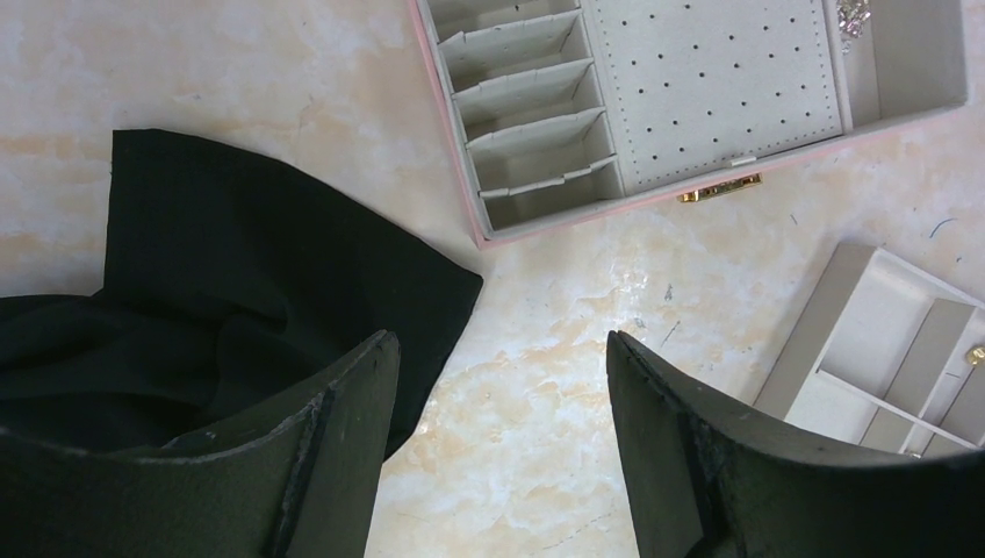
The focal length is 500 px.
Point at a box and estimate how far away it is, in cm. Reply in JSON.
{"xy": [624, 104], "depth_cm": 21.1}
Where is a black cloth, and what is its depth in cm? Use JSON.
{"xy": [261, 272], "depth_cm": 23.4}
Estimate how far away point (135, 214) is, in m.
0.245
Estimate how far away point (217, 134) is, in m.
0.264
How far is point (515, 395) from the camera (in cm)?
30.7
